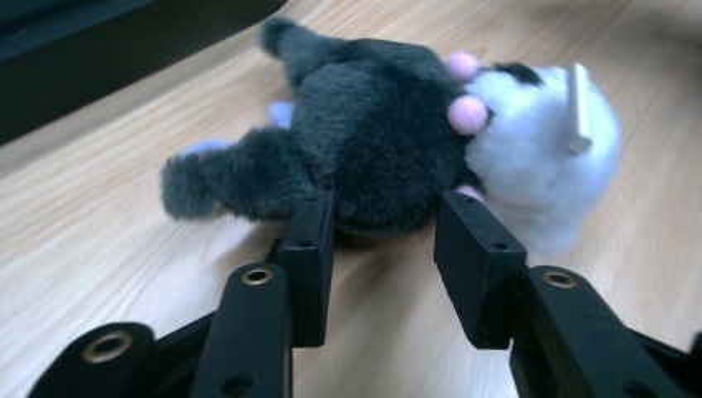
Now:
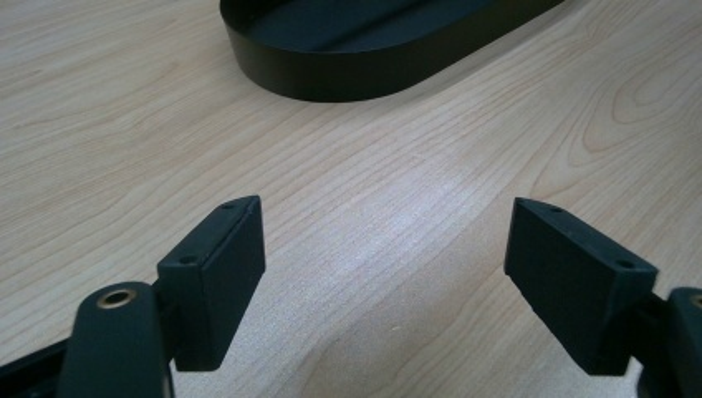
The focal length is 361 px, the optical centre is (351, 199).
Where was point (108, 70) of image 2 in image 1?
out of view
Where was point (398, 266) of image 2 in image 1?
out of view
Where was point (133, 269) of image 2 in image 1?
out of view
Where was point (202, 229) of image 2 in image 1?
on the gripper
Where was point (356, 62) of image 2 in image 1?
out of view
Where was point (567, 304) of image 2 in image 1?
on the gripper
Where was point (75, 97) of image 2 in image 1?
out of view
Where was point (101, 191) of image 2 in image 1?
out of view
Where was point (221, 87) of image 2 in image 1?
out of view
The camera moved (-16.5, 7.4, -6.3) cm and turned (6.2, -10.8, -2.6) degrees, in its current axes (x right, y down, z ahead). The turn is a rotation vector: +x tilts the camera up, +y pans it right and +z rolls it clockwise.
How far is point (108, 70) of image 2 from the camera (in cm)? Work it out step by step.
In image 1: out of view, so can't triangulate
Depth ≈ 23.8 cm
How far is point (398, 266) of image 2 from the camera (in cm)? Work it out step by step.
In image 1: out of view, so can't triangulate
Depth ≈ 14.3 cm
